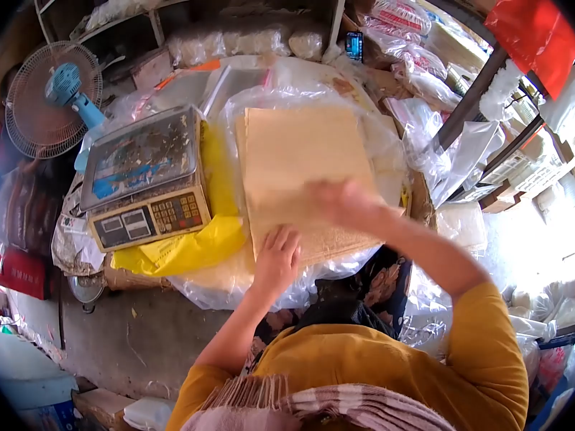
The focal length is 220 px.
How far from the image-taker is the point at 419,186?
482 millimetres

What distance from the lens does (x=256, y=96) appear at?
1.798 feet

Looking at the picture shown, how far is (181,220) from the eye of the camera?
17.48 inches

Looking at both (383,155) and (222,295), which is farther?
(383,155)

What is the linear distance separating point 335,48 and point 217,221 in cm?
78.1

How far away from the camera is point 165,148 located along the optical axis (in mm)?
434

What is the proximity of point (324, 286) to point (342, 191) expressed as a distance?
0.750 meters

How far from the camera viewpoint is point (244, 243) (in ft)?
1.507

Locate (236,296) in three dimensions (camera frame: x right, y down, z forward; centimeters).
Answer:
(-10.7, 17.1, 43.4)

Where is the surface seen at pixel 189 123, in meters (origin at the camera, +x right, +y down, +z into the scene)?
(-0.235, -0.220, 0.461)

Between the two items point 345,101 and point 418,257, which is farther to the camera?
point 345,101

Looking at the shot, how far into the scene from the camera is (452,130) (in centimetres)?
38.8

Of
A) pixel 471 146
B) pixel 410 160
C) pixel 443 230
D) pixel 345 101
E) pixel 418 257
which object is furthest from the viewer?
pixel 443 230

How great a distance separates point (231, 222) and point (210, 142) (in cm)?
24.0

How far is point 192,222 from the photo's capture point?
0.450m

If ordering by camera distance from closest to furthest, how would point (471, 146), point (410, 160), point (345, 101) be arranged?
point (471, 146) < point (410, 160) < point (345, 101)

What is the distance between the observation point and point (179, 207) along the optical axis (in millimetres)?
432

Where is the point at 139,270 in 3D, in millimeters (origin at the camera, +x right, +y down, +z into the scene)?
(-336, 127, 409)

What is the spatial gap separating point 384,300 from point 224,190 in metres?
0.490

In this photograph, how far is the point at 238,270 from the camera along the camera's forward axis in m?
0.449

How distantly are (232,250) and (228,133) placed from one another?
0.277 metres

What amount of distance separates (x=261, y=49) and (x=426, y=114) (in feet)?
2.234
